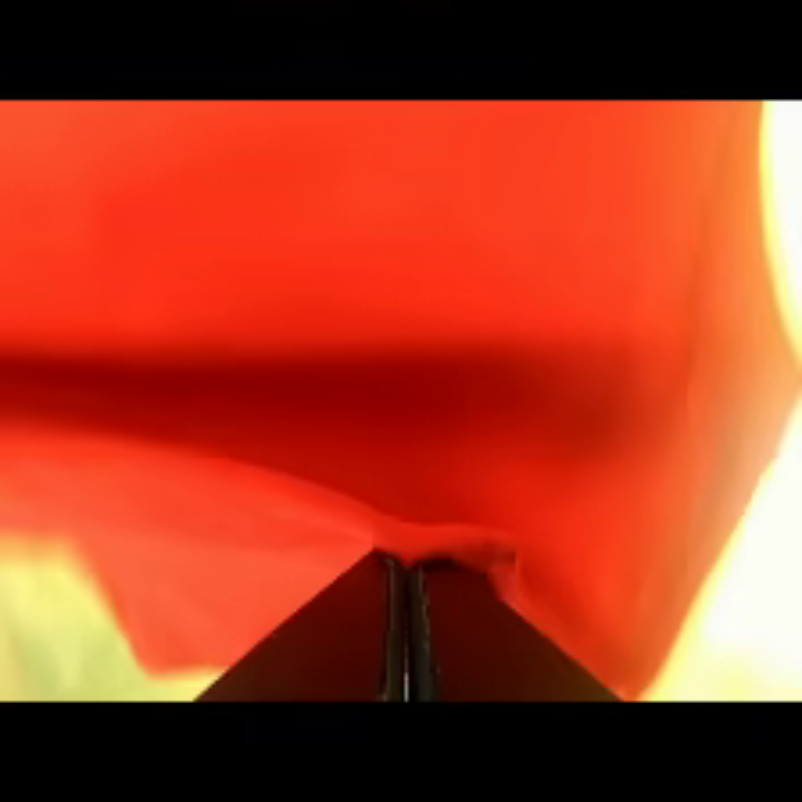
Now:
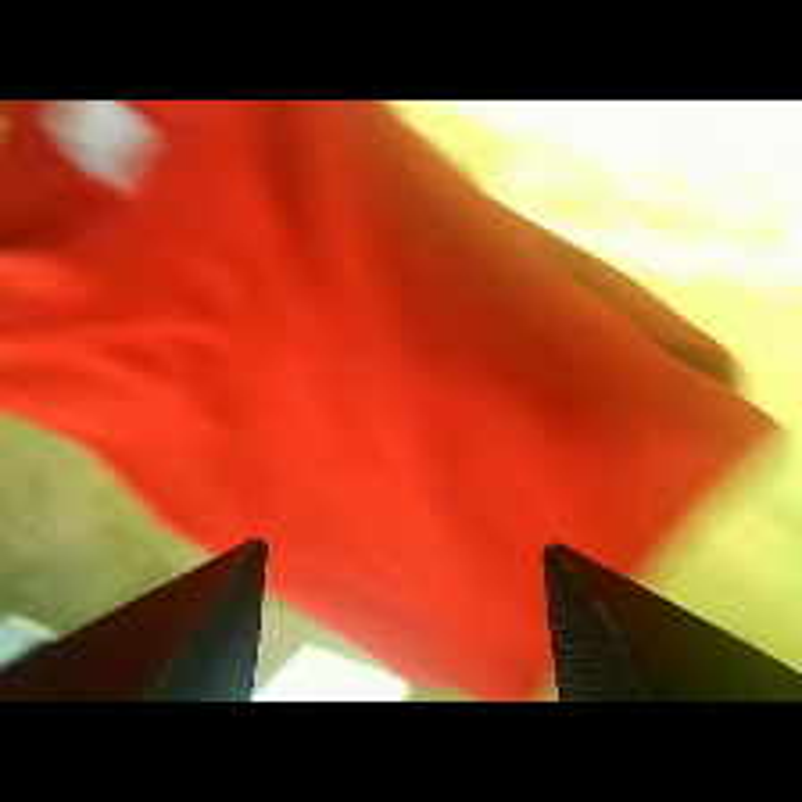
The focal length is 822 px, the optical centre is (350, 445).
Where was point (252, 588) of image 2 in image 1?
on the gripper
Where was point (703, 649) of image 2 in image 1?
on the gripper
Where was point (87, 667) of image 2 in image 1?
on the gripper
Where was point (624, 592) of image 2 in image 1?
on the gripper
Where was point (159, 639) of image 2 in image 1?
on the gripper
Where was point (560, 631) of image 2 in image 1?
on the gripper
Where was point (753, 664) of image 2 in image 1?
on the gripper
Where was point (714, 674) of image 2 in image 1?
on the gripper
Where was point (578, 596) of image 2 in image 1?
on the gripper
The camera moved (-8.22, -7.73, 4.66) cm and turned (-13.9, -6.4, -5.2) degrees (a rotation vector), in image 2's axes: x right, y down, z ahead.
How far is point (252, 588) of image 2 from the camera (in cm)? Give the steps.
Same point in image 1: it moves with the camera, so can't triangulate
Depth by eye: about 15.7 cm
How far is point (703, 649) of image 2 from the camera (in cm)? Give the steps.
Same point in image 1: it moves with the camera, so can't triangulate
Depth by eye: about 11.4 cm
